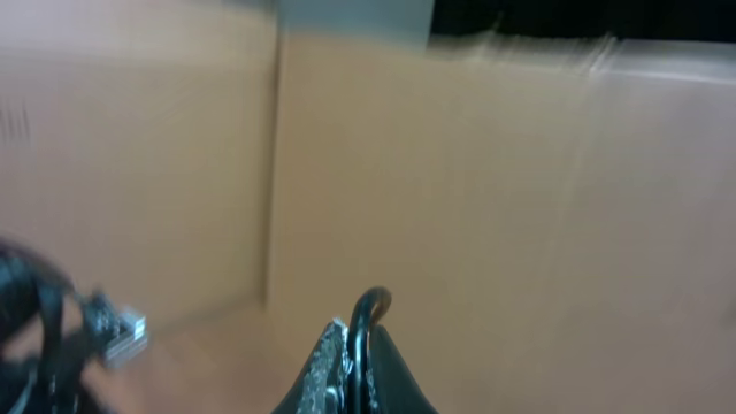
distance from camera to the spot at 450,311: 64.6 centimeters.
range delta the spot at 192,200 minus the spot at 506,300: 33.5 centimeters.
camera range gap the spot at 127,92 over the spot at 589,281: 24.6 centimeters.
distance the spot at 450,311 to the spot at 589,281: 23.5 centimeters.
straight-line distance the spot at 127,92 to the spot at 269,280: 60.2 centimeters.
